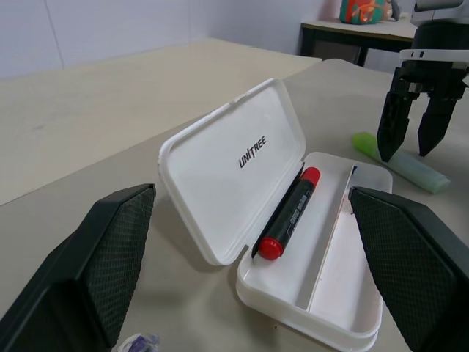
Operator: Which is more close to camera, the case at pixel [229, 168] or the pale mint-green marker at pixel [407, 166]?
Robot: The case.
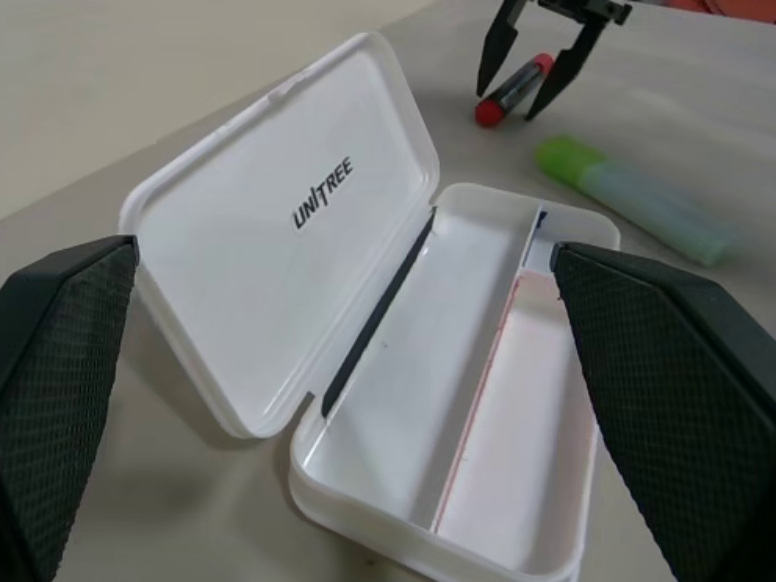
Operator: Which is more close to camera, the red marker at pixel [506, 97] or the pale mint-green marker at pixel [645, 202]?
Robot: The pale mint-green marker.
